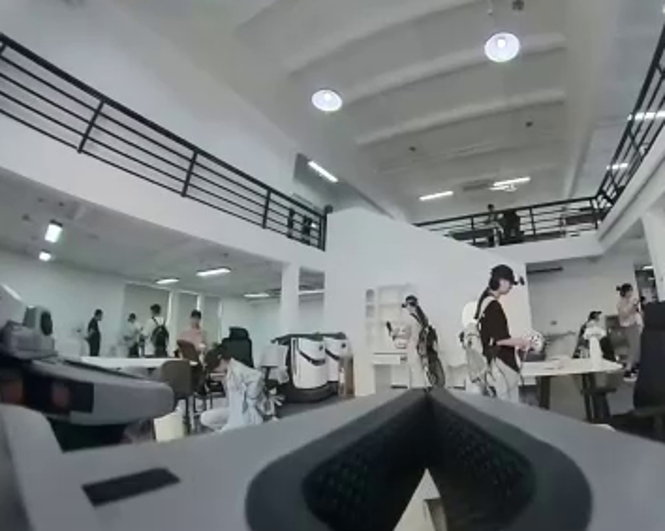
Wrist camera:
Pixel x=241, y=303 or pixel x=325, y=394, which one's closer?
Pixel x=325, y=394.
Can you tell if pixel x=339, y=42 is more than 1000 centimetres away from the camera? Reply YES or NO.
NO.
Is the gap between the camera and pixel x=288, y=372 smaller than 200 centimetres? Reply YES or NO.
NO.
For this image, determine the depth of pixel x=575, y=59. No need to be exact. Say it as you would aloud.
Three hundred six centimetres.
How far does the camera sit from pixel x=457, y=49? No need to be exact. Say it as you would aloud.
Four hundred nine centimetres.
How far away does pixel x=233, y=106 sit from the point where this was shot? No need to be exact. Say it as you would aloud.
Four hundred ninety-nine centimetres.
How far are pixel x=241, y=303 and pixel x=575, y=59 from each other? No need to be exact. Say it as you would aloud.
One thousand thirty centimetres.
